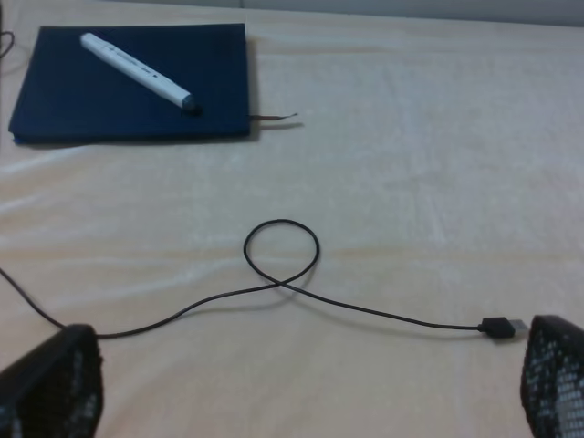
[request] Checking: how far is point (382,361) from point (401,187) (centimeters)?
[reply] Roughly 16.3 centimetres.
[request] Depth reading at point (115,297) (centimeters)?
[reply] Roughly 40.2 centimetres.
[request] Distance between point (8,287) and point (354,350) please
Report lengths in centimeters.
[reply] Roughly 25.2 centimetres.
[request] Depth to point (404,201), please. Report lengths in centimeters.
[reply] Roughly 46.8 centimetres.
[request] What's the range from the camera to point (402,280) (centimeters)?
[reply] Roughly 41.8 centimetres.
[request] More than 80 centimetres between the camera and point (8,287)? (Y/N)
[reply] N.
